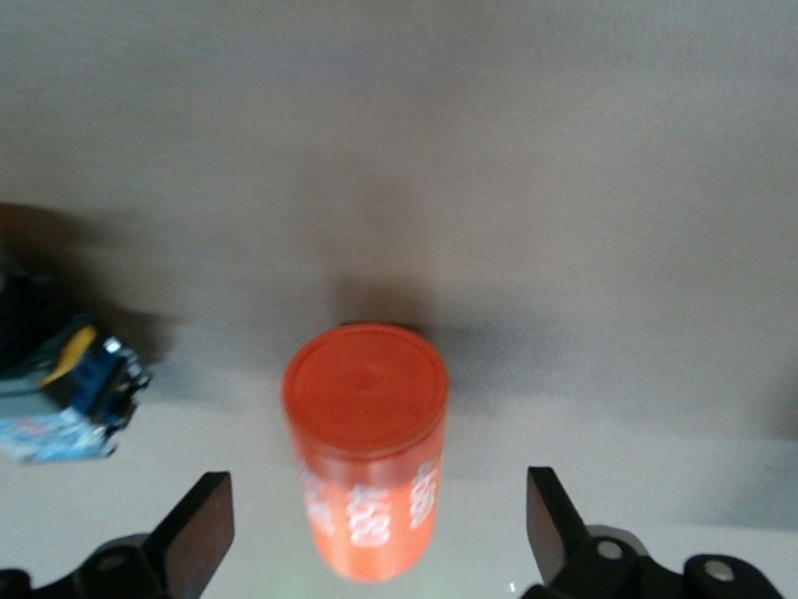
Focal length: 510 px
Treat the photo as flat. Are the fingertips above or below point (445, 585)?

Above.

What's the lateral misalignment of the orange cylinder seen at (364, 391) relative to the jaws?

Left 0.003m.

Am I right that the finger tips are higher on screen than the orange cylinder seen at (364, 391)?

No.

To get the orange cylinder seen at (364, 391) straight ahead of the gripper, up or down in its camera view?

Up.

